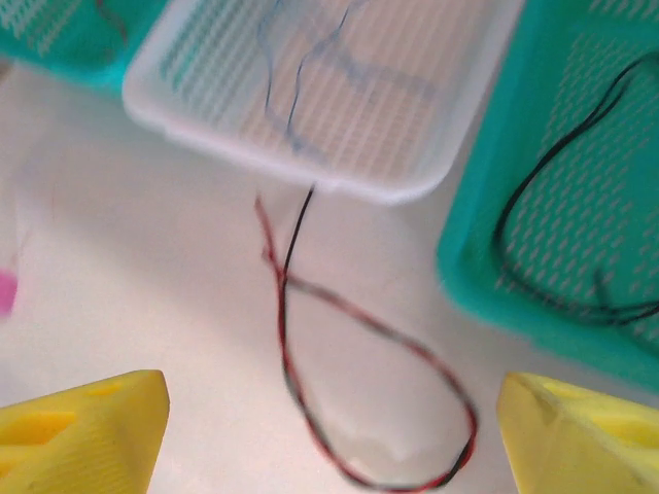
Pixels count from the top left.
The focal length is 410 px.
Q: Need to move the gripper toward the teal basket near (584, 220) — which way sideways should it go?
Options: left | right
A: right
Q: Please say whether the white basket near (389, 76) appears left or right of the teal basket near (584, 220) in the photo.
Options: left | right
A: left
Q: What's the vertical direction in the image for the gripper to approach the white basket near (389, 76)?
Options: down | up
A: up
